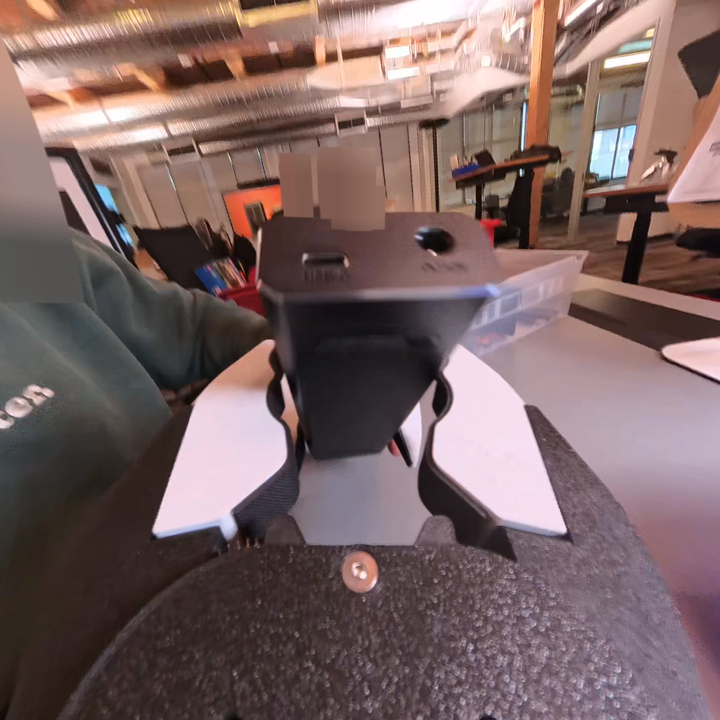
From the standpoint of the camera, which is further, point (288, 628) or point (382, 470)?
point (382, 470)

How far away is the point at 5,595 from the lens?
0.17m

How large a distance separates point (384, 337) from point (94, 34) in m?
4.30

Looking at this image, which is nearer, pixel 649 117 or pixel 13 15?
pixel 13 15

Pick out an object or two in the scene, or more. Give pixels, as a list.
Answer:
- clear plastic bin (537, 288)

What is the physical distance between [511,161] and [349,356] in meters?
3.58

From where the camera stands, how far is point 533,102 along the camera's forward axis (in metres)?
3.66

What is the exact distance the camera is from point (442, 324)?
0.254 ft

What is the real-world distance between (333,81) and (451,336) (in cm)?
607.3

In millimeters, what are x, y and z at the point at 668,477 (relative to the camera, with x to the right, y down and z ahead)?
(223, 85, 218)

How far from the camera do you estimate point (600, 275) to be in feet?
10.37

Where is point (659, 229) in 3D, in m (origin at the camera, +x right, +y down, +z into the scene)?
(4.060, -1.770, 4.091)

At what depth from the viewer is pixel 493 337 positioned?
420 mm

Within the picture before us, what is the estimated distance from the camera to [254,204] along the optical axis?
2755 mm

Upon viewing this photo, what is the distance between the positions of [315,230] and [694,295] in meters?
2.90

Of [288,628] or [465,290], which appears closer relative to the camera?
[288,628]

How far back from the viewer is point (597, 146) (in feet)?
15.76

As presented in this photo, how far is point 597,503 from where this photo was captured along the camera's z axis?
64 mm
